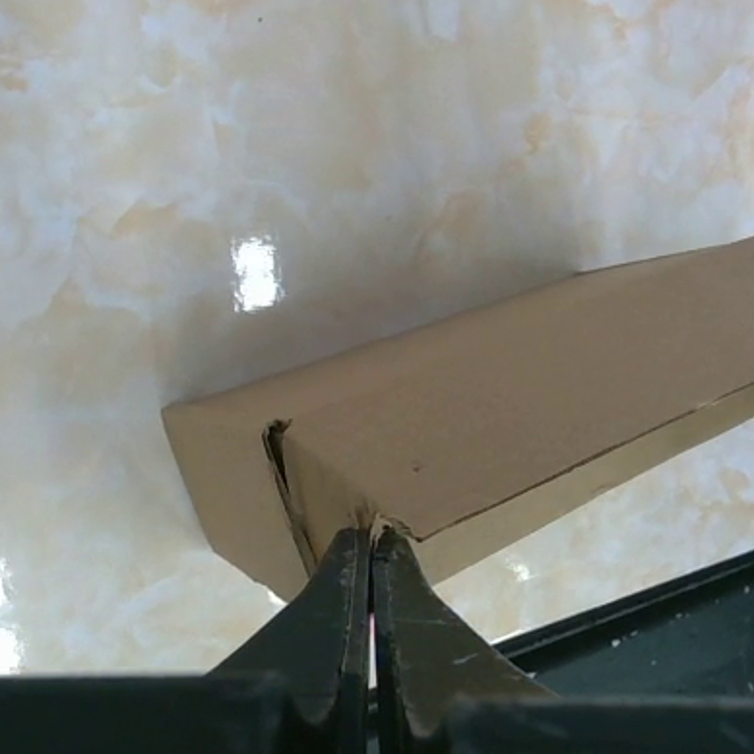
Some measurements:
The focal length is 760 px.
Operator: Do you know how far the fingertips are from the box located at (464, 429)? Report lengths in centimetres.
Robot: About 3.0 centimetres.
